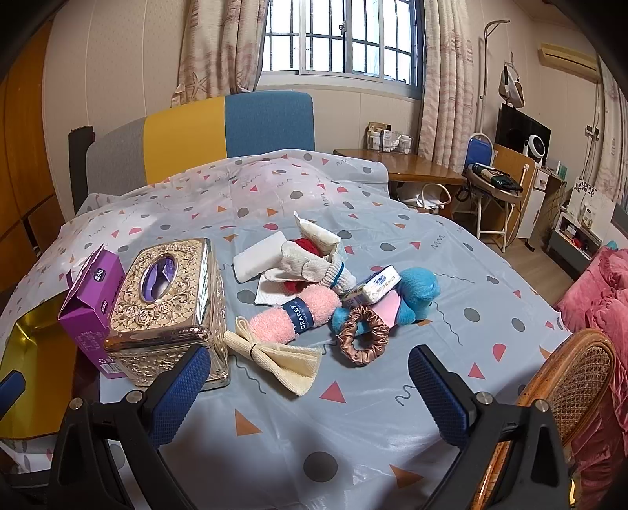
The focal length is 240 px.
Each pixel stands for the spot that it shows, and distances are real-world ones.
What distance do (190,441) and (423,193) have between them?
1.159 meters

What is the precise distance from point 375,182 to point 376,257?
488 mm

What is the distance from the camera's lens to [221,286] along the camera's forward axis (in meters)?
0.308

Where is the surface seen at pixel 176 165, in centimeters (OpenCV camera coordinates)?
(-55.6, -46.0, 83.5)

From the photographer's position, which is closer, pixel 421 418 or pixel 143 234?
pixel 421 418

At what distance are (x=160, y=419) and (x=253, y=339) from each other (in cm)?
18.0

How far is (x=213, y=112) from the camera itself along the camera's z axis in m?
0.786

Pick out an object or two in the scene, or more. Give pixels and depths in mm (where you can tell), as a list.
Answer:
- pink rolled towel [298,314]: 286 mm
- wicker chair [565,385]
- white knit glove [314,269]: 332 mm
- cream tied cloth [283,361]: 230 mm
- small tissue pack [373,288]: 273 mm
- white sponge [259,261]: 372 mm

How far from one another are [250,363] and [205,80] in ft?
4.060

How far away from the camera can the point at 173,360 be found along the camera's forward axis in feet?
0.618

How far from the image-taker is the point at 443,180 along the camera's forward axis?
0.897 metres

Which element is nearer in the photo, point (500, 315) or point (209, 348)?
point (209, 348)

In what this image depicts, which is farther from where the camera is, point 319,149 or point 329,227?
point 319,149

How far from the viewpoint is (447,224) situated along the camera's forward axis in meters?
0.556

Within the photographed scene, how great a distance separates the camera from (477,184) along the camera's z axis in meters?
1.228

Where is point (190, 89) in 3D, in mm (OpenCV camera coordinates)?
(-574, -899, 804)

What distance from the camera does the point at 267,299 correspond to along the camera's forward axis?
344 mm

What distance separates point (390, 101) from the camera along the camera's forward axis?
3.686 feet
